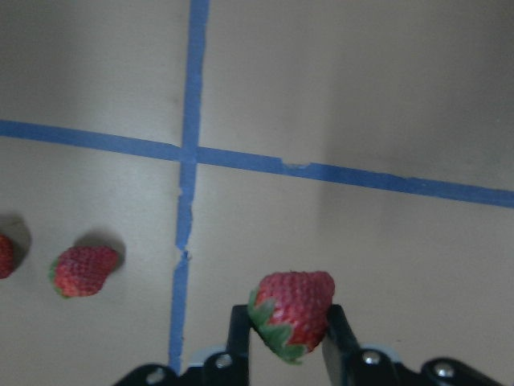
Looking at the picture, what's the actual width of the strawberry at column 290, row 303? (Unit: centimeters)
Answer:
3.1 centimeters
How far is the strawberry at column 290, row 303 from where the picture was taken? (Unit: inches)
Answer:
5.5 inches
